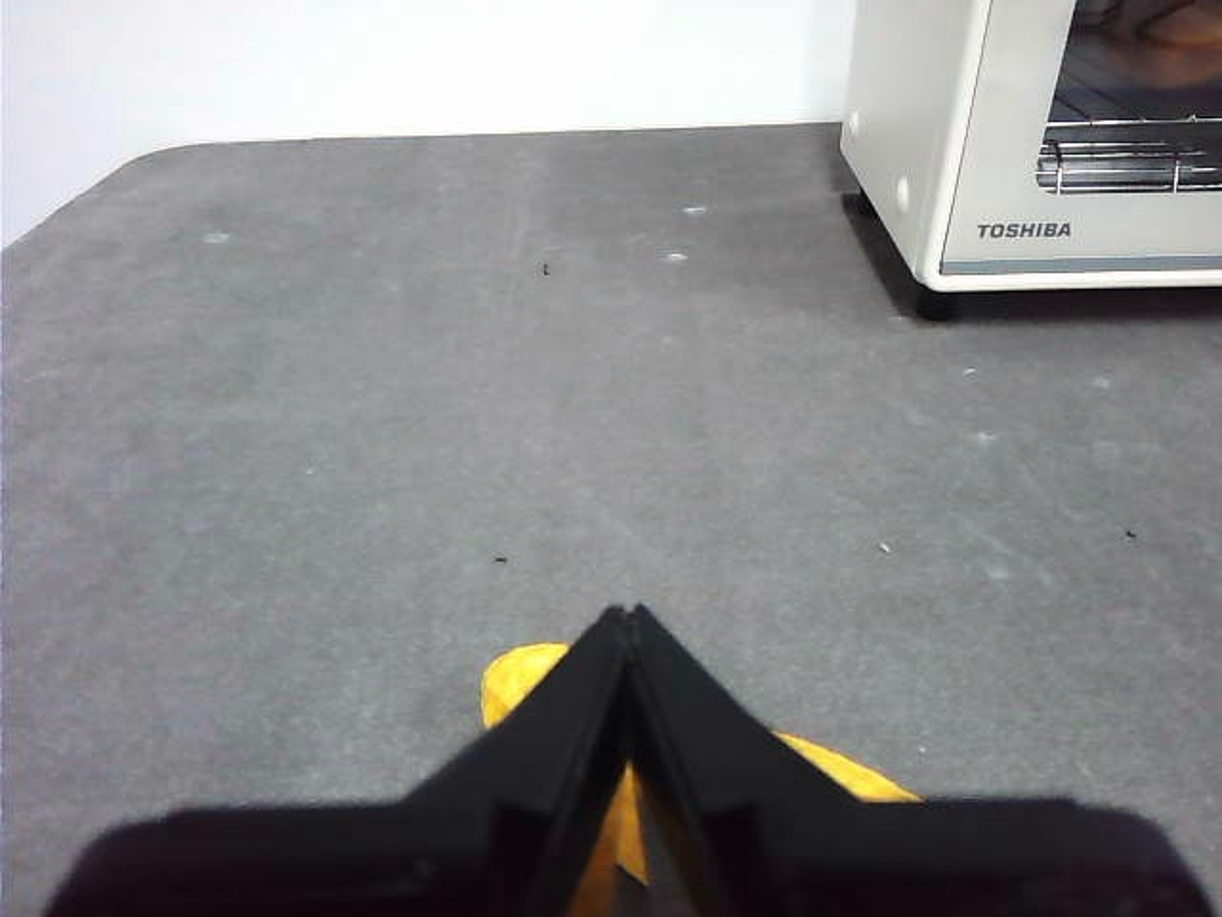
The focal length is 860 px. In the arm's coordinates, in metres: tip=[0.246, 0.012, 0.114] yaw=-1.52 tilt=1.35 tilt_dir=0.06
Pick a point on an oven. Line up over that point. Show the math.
Oven: pixel (919, 132)
Where the gripper would land: below the picture
Offset right in the picture ≈ 0.134 m
Offset up in the picture ≈ 0.331 m
Picture right, in the arm's axes = (cos(yaw), sin(yaw)) = (cos(-1.52), sin(-1.52)) = (0.051, -0.999)
Picture up, in the arm's axes = (-sin(yaw), cos(yaw)) = (0.999, 0.051)
Move = offset right × picture right + offset up × picture up = 0.134 × (0.051, -0.999) + 0.331 × (0.999, 0.051) = (0.338, -0.117) m
Target = tip + move = (0.246, 0.012) + (0.338, -0.117) = (0.584, -0.105) m
Length of the move = √(0.338² + (-0.117)²) = 0.358 m
Already lined up (within 0.02 m)? 0.358 ≥ 0.02, so no
